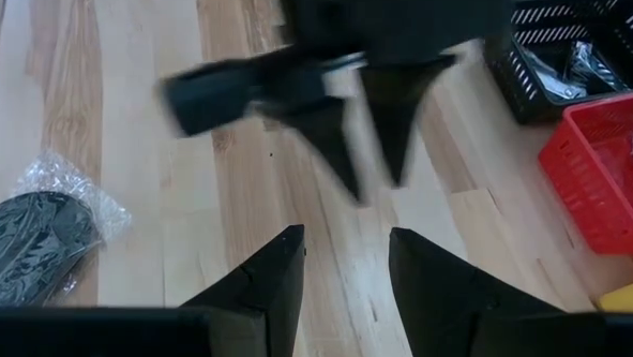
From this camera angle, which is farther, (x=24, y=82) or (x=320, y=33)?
(x=24, y=82)

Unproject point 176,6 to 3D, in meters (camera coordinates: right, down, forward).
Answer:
(-0.142, -0.173, 0.349)

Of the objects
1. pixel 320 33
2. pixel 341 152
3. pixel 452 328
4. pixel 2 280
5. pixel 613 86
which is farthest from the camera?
pixel 613 86

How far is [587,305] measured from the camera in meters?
0.252

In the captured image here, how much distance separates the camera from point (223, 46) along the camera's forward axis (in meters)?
0.332

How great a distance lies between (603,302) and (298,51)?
0.273 m

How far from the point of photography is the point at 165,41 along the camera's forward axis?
0.330 m

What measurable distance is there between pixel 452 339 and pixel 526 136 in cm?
30.0

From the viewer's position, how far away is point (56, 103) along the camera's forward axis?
293mm

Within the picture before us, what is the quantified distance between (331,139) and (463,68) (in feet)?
0.772

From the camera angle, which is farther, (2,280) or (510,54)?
(510,54)

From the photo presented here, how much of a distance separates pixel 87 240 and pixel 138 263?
0.127 ft

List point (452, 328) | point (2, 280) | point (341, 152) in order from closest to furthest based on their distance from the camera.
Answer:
1. point (452, 328)
2. point (341, 152)
3. point (2, 280)

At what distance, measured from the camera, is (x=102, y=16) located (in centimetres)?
33.8

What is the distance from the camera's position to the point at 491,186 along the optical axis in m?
0.288

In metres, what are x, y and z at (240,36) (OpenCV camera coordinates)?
(-0.074, -0.137, 0.338)

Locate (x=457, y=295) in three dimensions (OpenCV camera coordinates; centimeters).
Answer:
(2.6, 2.2, 6.5)

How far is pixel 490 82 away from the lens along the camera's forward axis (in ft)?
1.100

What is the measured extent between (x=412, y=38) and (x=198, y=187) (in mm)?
205

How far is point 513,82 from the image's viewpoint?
0.305 meters

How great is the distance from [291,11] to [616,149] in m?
0.319

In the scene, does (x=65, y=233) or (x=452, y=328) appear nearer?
(x=452, y=328)

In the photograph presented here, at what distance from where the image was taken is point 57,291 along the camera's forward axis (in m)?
0.231
